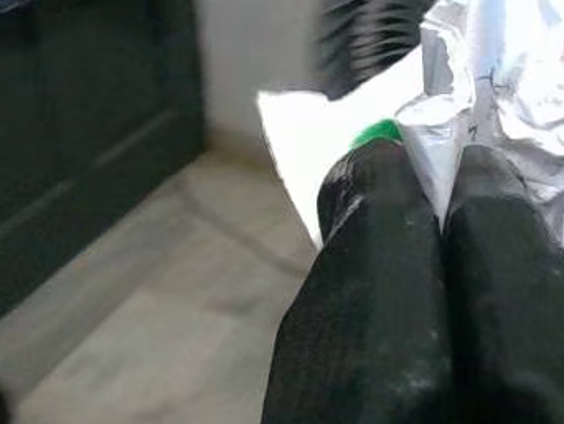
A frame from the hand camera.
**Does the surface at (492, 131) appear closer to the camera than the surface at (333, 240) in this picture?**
no

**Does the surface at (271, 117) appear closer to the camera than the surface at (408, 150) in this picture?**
no

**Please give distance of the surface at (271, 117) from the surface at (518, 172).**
About 5.3 cm, straight-line.

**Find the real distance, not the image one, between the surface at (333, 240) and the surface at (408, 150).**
1.8 cm

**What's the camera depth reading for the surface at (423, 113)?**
Maybe 8.1 cm.

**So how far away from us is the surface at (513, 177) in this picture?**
8.0 cm from the camera.

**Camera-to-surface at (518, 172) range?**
Roughly 9.1 cm.

